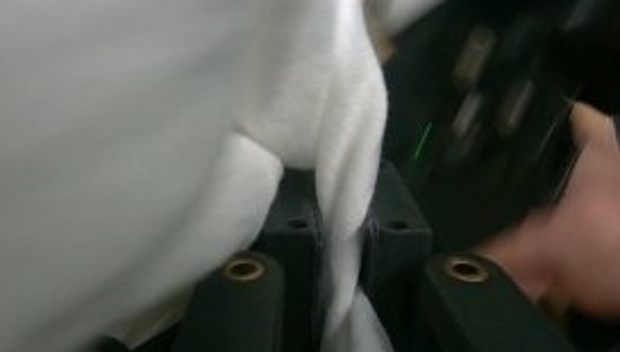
The real-world distance between the spot at pixel column 244, row 264 and the spot at pixel column 398, row 239 is approximately 24 mm.
As the crow flies, the spot at pixel column 357, row 287 to the spot at pixel column 344, row 298 is 3 mm.
The distance from the camera to the spot at pixel column 244, row 264 comes out to 70 mm.
Measured point to point, the spot at pixel column 391, row 273 and the spot at pixel column 305, row 266 are 14 mm apart.
In camera coordinates, the spot at pixel column 305, row 266 has a depth of 77 mm.
The depth of the spot at pixel column 391, row 273 is 79 mm.
Along the camera's viewing axis, the spot at pixel column 357, row 287 is 83 mm out.
